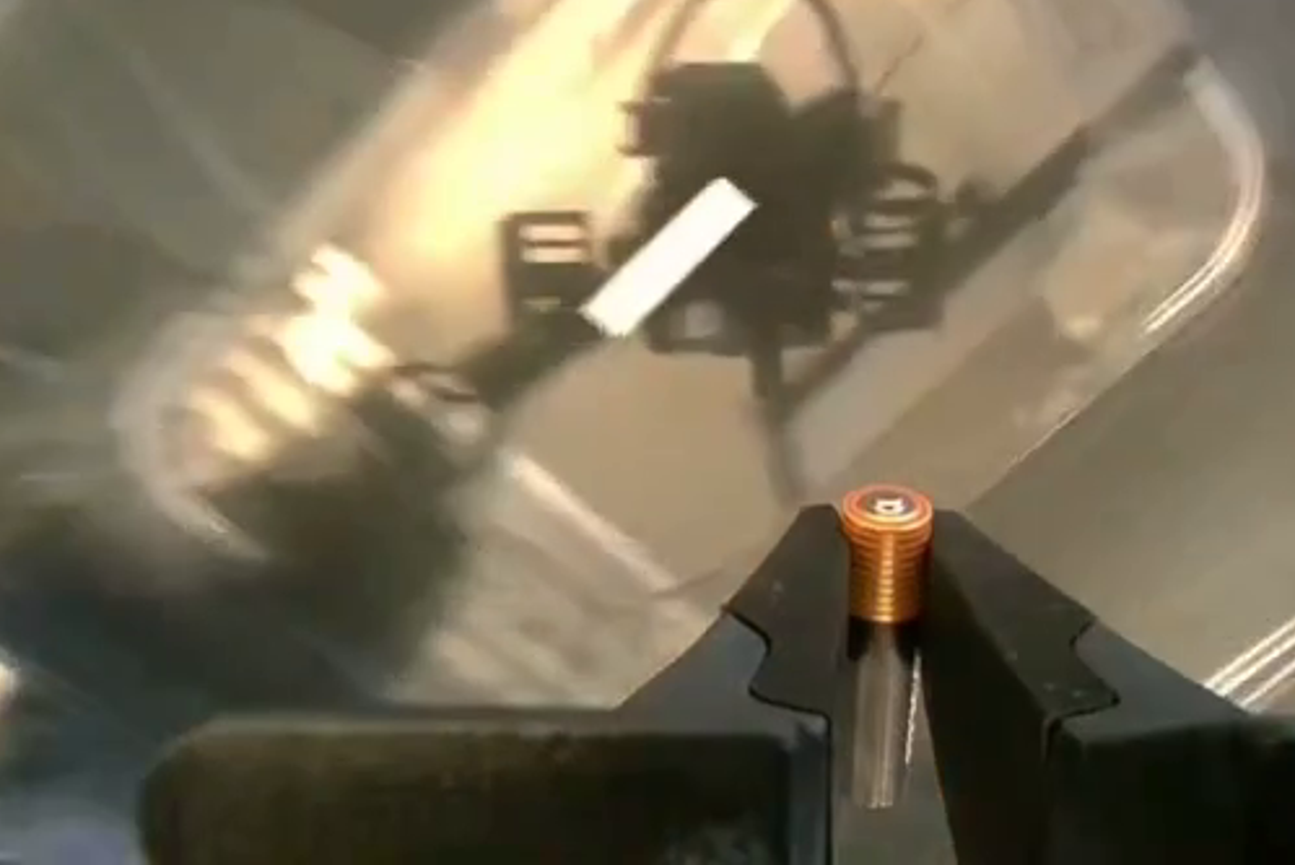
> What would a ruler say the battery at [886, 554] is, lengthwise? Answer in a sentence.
It's about 1.5 centimetres long.
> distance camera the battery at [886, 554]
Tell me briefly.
About 8.9 centimetres.
